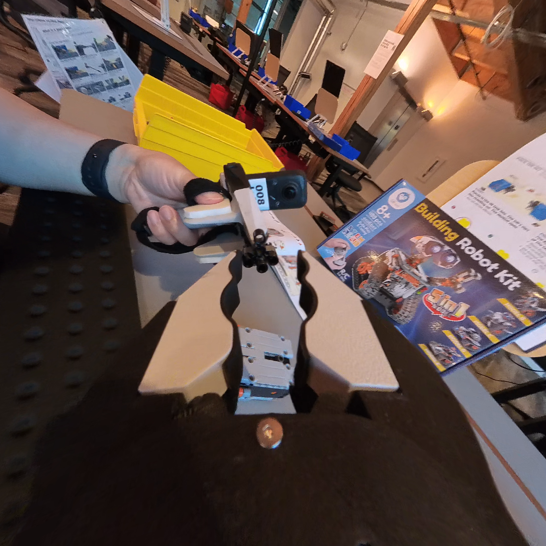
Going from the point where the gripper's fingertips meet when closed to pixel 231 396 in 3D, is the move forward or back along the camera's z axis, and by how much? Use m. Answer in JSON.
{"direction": "forward", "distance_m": 0.051}

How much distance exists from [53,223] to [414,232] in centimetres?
53.5

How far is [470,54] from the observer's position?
463.3 centimetres

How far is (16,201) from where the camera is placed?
1.013m

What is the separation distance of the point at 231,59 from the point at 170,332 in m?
4.970

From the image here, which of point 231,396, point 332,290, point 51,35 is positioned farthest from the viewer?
point 51,35

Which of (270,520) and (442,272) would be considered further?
(442,272)

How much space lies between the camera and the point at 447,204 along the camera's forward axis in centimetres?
48.2

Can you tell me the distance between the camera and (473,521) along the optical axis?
0.129 ft

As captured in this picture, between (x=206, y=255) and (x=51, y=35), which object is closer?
(x=206, y=255)

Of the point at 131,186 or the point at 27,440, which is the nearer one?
the point at 27,440

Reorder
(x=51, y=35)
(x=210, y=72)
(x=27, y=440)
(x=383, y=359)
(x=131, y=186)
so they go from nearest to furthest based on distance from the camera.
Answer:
(x=383, y=359)
(x=27, y=440)
(x=131, y=186)
(x=51, y=35)
(x=210, y=72)

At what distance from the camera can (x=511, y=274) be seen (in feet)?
1.152

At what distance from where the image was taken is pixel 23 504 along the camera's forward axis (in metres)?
0.125

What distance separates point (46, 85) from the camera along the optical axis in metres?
1.116

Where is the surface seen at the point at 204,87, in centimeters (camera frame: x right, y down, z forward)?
(-133.1, -358.2, 442.2)

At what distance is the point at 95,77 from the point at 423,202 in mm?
1602

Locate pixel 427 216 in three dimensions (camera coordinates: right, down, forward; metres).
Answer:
(0.287, -0.105, 0.426)

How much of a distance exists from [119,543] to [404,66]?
24.000ft

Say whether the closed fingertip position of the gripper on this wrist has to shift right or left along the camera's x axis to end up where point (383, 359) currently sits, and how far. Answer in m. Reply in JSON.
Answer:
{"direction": "right", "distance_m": 0.035}

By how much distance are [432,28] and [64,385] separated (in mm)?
7529

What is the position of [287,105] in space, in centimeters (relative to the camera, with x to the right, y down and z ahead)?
(16.6, -193.7, 264.6)

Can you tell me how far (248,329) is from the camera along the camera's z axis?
0.794ft

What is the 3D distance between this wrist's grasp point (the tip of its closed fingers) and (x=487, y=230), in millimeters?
503

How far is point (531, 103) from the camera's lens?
4612mm

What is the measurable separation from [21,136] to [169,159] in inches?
6.16

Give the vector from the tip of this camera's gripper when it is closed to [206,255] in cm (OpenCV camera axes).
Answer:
(-5.5, -0.2, 4.0)
